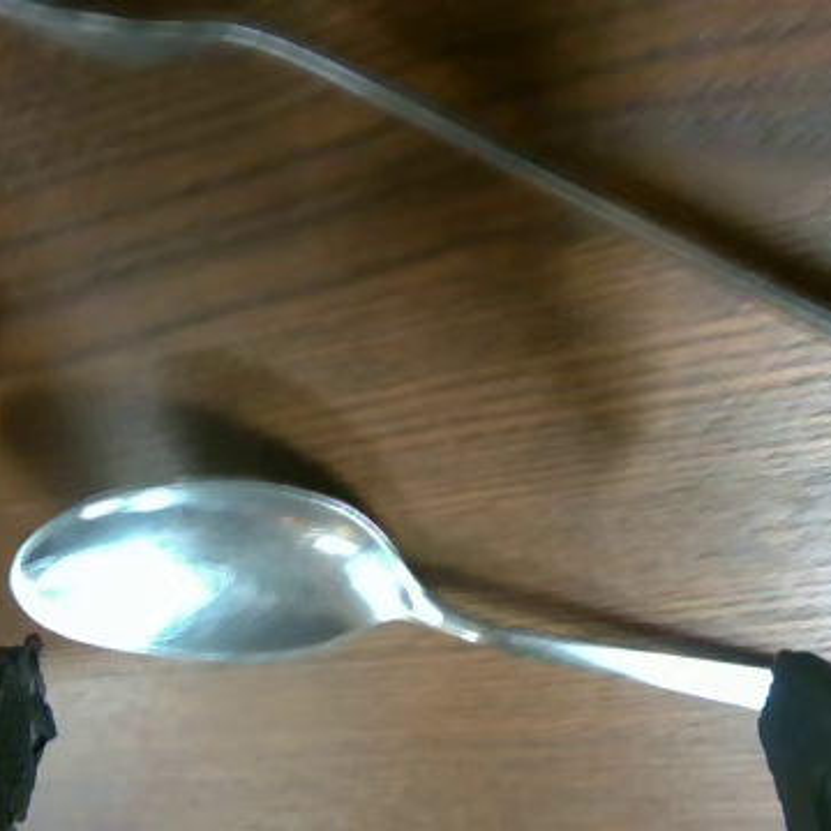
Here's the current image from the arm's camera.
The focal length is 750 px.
[request] how much do i slide the jaws over and up or down so they're lined up on the metal spoon at x=118, y=38
Give it in cm.
[reply] 4.0 cm left, 7.6 cm up
[request] Question for the scene: gripper goes 9 cm ahead in its facing direction — is the metal spoon at x=118, y=38 still beyond it? Answer yes or no.
[reply] no
